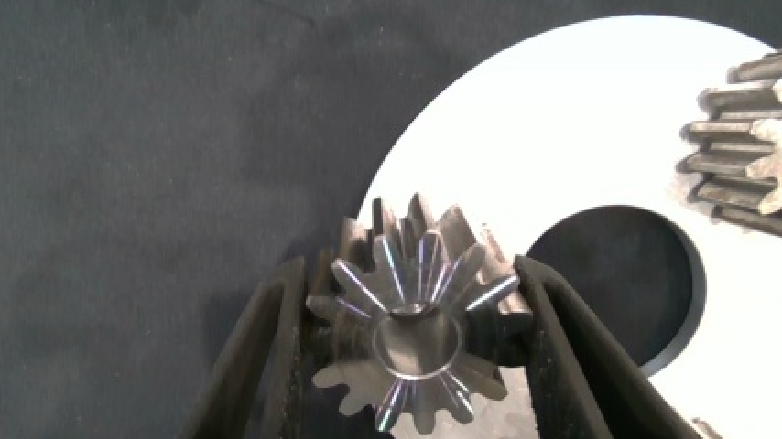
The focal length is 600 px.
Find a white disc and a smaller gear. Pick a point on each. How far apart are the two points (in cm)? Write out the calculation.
White disc: pixel (546, 141), depth ≈ 14.4 cm
Smaller gear: pixel (407, 368), depth ≈ 10.9 cm
Offset across the image ≈ 6.3 cm
Depth offset = 14.4 - 10.9 = 3.5 cm
Total distance = √(offset across the image² + depth offset²) = √(6.3² + 3.5²) = 7.2 cm
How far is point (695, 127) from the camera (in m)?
0.137
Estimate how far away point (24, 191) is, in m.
0.167
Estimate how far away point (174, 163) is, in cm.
16.1
